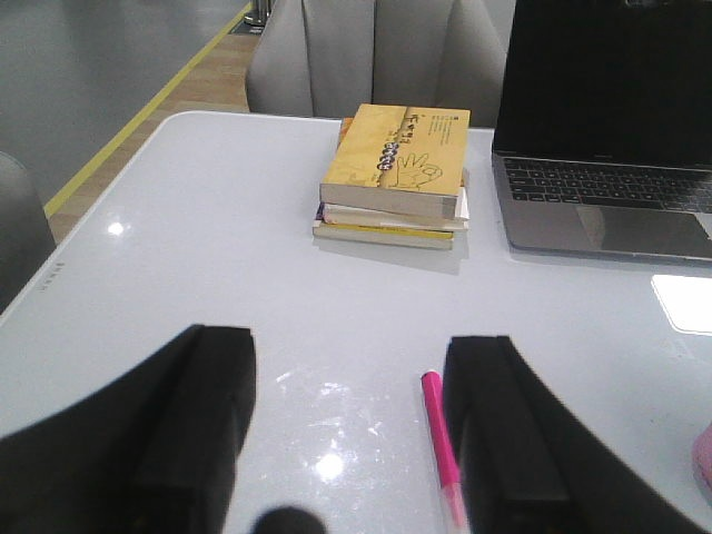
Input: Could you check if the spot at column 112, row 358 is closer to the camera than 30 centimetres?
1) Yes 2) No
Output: 2
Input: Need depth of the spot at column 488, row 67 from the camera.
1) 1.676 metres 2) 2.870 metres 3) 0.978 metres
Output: 3
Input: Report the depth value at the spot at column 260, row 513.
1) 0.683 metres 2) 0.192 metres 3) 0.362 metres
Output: 3
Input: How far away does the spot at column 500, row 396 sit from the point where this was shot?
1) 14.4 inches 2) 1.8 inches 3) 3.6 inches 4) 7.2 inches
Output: 3
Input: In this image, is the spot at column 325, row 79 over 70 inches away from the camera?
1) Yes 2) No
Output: 2
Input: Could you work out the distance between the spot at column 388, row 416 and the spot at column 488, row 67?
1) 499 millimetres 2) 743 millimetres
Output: 2
